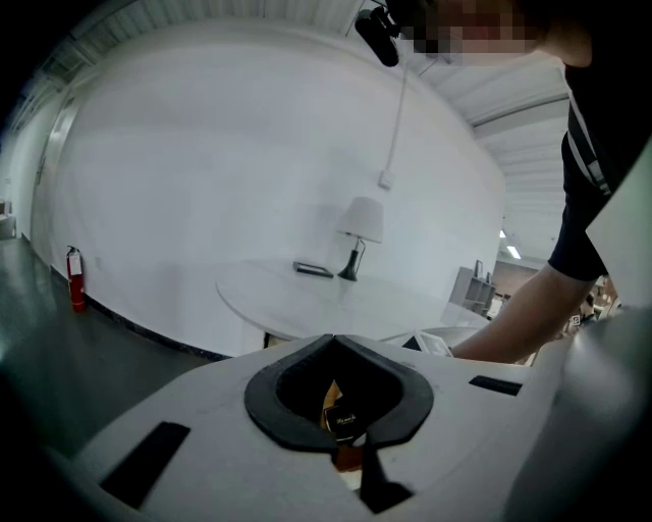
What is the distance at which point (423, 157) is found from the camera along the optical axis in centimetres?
87.3

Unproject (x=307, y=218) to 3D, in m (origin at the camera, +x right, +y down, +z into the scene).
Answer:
(-0.119, -0.212, 0.765)

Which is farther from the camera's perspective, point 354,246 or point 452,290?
point 452,290

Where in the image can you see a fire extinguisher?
(74, 277)

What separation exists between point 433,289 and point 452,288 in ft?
0.988

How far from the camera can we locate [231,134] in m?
0.580

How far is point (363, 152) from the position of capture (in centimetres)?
76.9

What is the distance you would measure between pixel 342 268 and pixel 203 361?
42.03 inches

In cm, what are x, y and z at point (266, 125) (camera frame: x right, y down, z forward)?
(-33.3, -69.9, 61.7)

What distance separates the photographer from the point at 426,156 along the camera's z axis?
0.879 m

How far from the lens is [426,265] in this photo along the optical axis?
103.4 cm

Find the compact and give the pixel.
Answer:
(344, 418)

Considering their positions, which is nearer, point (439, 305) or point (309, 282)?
point (309, 282)

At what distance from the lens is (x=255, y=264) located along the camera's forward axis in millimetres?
508

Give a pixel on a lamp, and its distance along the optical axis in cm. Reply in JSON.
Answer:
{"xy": [360, 229], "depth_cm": 59.9}

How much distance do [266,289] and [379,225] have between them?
504mm

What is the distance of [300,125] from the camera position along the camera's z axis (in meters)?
0.658

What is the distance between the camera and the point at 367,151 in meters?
0.773

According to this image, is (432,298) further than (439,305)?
Yes

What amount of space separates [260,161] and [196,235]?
1.614 feet
